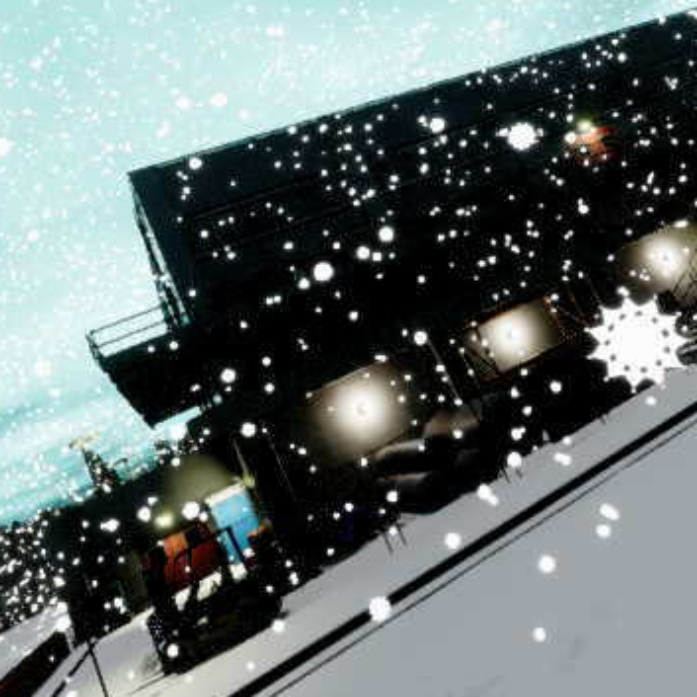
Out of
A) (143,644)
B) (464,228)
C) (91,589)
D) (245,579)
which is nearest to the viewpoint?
(245,579)

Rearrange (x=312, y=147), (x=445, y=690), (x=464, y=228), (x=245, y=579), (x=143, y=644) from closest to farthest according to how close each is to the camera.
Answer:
1. (x=445, y=690)
2. (x=245, y=579)
3. (x=143, y=644)
4. (x=464, y=228)
5. (x=312, y=147)

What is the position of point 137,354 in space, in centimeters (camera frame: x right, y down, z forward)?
(-631, -3, 1967)

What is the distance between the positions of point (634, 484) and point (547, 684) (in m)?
5.63

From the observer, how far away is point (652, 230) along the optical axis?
1054 inches

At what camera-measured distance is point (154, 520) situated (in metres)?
29.5

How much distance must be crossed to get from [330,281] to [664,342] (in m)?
20.4

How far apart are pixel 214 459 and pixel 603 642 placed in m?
25.1

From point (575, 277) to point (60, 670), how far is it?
2383 centimetres

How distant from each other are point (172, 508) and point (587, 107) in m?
27.1

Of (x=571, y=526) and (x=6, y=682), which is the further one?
(x=6, y=682)

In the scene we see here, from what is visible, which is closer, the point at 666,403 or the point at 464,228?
the point at 666,403

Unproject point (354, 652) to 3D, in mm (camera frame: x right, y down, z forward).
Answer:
(131, 4588, 10764)

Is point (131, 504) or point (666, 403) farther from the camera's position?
point (131, 504)

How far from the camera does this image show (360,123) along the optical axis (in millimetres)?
26482

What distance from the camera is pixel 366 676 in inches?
377

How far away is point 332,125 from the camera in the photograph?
25954 mm

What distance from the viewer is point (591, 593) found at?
826 cm

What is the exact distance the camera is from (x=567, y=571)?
367 inches

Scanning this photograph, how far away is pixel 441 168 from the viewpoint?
26961 mm

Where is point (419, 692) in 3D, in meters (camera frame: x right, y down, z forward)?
(0.87, 3.96, 8.23)

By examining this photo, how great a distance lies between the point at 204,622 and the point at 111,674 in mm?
5731

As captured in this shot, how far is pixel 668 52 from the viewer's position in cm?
3113
